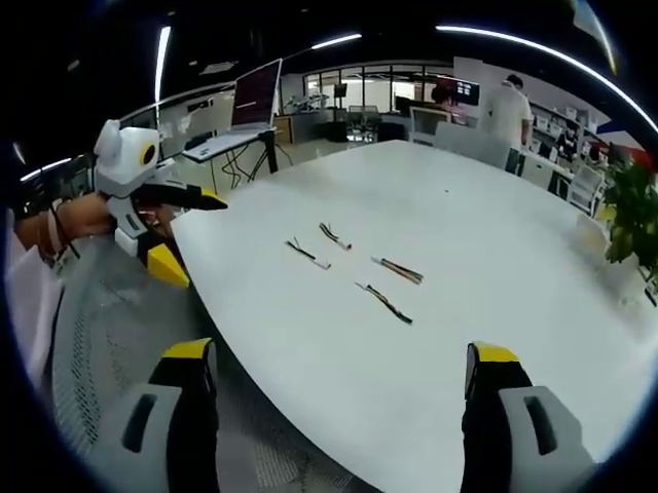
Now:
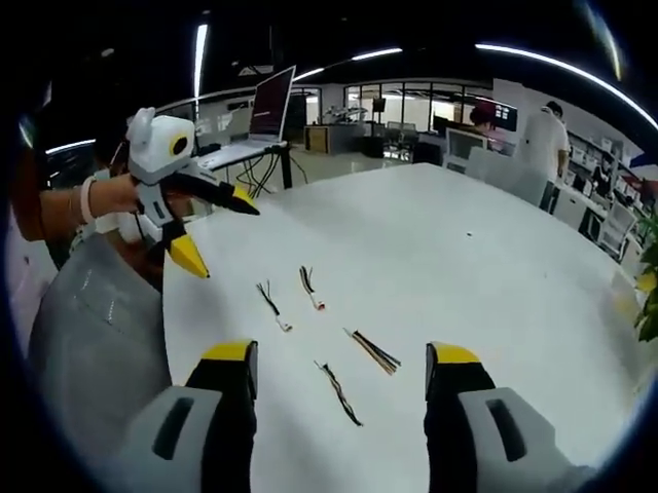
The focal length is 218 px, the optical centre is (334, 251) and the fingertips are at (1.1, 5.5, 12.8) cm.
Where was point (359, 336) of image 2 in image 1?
[386, 261]
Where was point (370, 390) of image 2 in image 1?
[408, 297]
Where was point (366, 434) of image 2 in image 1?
[417, 330]
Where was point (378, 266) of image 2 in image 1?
[382, 216]
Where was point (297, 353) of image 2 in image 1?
[340, 282]
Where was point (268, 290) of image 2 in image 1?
[298, 243]
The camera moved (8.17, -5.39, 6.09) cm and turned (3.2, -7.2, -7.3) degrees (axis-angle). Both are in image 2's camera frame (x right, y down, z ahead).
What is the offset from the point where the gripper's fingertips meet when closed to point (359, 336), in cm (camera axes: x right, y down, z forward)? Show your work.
Same point in image 1: (386, 261)
Lens distortion: small
Without the rotation = (386, 261) rotated by (-3.2, 7.2, 7.3) degrees = (414, 282)
Disparity in x = 414 - 359 = 55 px
Pixels from centre = 414 - 334 = 80 px
Depth = (focal length * move right - pixels from centre * move ahead) / disparity = (218 * 8.17 - 80 * 6.09) / 55 = (1781.06 - 487.2) / 55 = 1293.86 / 55 = 23.5 cm
Right of the camera: about 2.9 cm
Down from the camera: about 9.7 cm
Offset = (right, down, depth) - fingertips = (2.9, 9.7, 23.5) - (1.1, 5.5, 12.8) = (1.8, 4.2, 10.7) cm
Between the fingers? no
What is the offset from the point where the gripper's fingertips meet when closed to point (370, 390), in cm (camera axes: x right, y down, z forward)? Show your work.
Same point in image 1: (408, 297)
Lens distortion: too large to triangulate
Depth by eye: about 18.6 cm
Right of the camera: about 3.7 cm
Down from the camera: about 14.1 cm
Offset = (right, down, depth) - fingertips = (3.7, 14.1, 18.6) - (1.1, 5.5, 12.8) = (2.6, 8.6, 5.8) cm
Between the fingers? no
